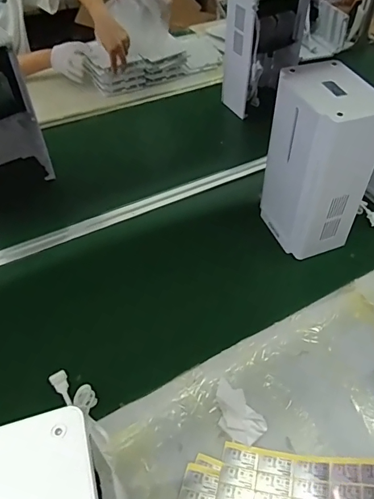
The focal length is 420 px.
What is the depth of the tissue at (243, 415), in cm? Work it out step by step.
Edge pixels: (218, 382), (259, 437)
Physical size ~ 11.4 cm
Apparent size = sqrt((259 - 218)**2 + (437 - 382)**2) = 69 px
Distance = focal length * physical size / apparent size = 420 * 11.4 / 69 = 69.4 cm
